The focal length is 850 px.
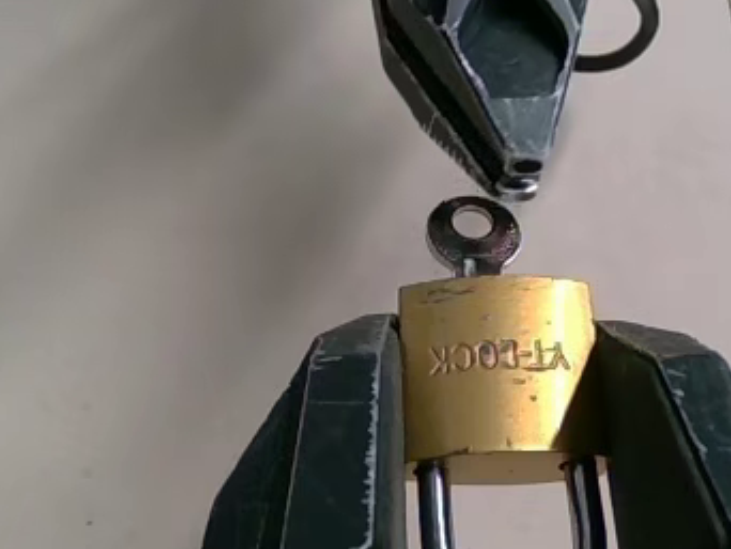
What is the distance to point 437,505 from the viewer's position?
91 millimetres

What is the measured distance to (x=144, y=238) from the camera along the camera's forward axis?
0.639 ft

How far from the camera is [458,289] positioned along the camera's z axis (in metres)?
0.097

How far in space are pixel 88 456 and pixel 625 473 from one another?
0.385 ft

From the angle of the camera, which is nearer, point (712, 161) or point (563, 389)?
point (563, 389)

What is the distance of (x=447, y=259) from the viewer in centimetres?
11.0

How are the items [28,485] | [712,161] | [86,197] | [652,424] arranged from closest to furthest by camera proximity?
[652,424] → [28,485] → [86,197] → [712,161]

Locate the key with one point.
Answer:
(477, 238)

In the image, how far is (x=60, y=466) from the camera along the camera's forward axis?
0.167 meters

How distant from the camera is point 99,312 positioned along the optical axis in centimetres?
18.3

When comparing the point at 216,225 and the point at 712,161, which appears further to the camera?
the point at 712,161

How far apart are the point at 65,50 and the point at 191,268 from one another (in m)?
0.059

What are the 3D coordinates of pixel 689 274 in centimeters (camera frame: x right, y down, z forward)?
(11.3, -0.1, 28.7)

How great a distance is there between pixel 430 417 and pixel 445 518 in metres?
0.011

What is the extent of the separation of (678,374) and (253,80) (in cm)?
17.3

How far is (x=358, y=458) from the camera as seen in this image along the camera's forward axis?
2.68 inches

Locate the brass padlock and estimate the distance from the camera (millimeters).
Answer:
(499, 383), 91 millimeters

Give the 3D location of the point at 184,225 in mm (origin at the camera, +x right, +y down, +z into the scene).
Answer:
(-41, -12, 201)

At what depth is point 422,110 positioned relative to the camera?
12.7cm
